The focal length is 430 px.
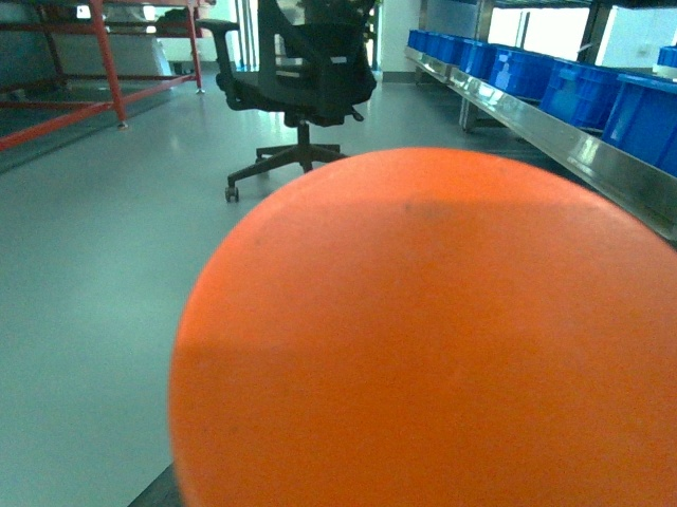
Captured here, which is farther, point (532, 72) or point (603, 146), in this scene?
point (532, 72)

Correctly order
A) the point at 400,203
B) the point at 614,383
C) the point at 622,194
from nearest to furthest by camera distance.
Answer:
the point at 614,383 → the point at 400,203 → the point at 622,194

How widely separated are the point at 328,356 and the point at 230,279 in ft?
0.073

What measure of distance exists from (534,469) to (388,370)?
23 millimetres

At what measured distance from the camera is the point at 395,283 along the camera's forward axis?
0.071m

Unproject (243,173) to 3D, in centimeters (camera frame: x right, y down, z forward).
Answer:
(-40.6, -34.7, 167.4)

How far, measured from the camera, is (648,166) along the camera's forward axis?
2.886ft

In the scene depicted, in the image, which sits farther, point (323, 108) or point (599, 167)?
point (323, 108)

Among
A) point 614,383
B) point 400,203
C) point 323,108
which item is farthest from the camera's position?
point 323,108

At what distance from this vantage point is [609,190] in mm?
997

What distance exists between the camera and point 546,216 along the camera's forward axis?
0.262 ft

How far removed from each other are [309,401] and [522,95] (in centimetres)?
182.7

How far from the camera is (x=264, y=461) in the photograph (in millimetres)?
57

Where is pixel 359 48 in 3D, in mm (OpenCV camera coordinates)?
(41, -744, 1473)

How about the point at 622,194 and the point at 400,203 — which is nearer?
the point at 400,203

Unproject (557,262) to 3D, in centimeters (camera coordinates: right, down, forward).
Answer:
(3.6, 0.0, 7.3)

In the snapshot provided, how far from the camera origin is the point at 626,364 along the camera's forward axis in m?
0.064

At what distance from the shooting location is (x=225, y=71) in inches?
59.32

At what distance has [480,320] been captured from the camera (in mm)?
67

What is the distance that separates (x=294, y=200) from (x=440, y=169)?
0.032m

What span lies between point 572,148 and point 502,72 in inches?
28.72

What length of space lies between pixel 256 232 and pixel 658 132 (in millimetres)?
1102

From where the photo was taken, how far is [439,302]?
0.068 m
